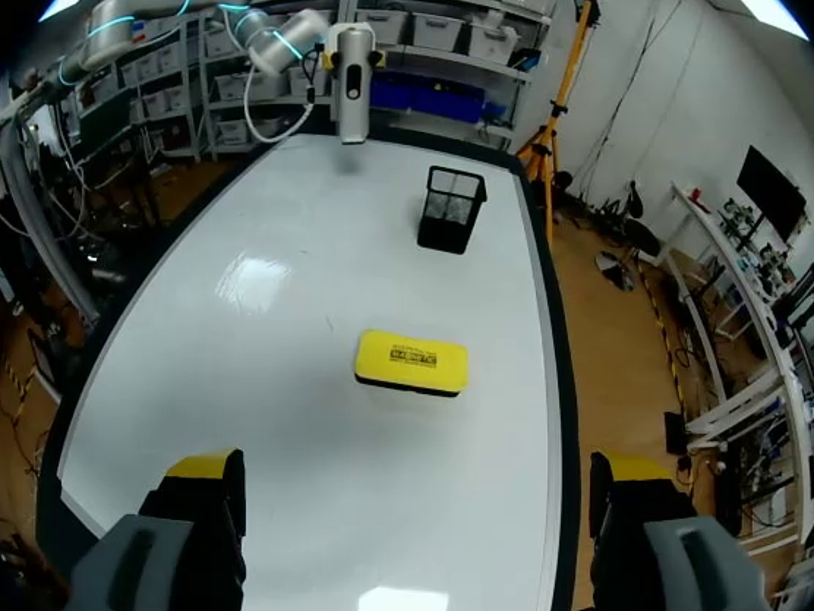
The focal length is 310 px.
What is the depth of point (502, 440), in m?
0.287
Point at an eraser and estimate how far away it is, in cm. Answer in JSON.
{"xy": [410, 364], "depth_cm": 29.6}
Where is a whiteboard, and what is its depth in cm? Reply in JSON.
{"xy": [280, 331], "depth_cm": 32.2}
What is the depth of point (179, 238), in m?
0.384
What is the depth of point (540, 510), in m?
0.245
